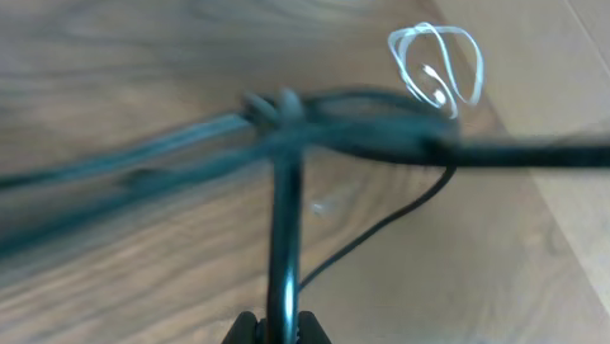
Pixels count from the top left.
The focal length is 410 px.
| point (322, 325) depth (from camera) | 33.7 centimetres |
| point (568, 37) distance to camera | 68.5 centimetres |
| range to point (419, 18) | 71.7 centimetres |
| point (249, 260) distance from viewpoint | 31.4 centimetres |
